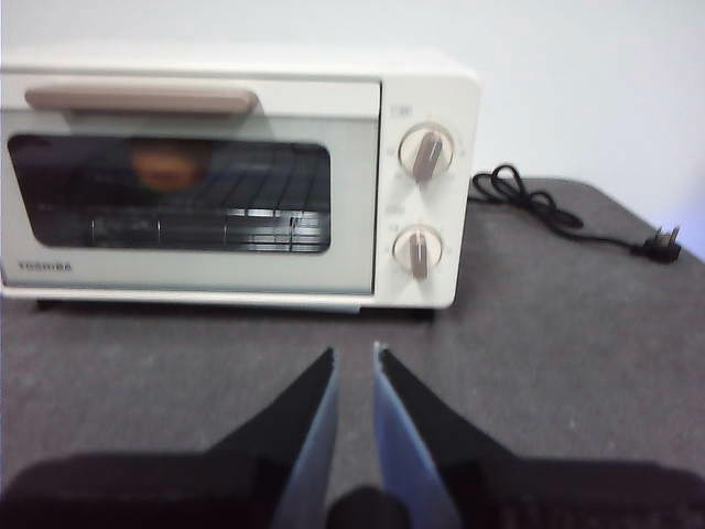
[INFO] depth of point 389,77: 315 mm.
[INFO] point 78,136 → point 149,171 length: 48 mm.
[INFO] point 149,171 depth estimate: 346 mm.
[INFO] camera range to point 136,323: 408 mm.
